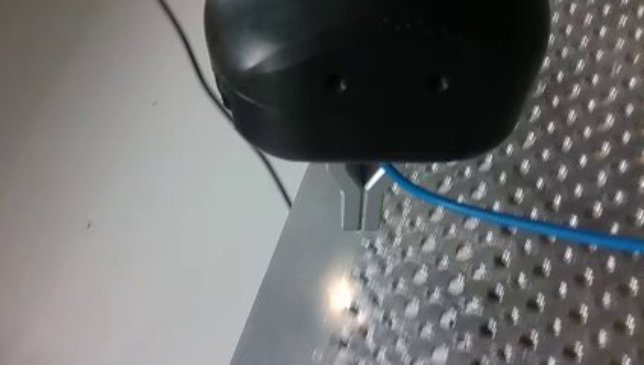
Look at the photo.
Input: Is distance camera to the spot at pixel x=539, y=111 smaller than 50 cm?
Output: Yes.
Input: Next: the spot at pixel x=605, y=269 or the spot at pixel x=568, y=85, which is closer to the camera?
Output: The spot at pixel x=605, y=269.
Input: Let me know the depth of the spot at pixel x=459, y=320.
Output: 24.8 cm.
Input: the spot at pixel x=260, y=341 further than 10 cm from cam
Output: Yes.
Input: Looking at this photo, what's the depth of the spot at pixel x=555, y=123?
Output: 28.2 cm.
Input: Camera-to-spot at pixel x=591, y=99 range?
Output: 28.2 cm.
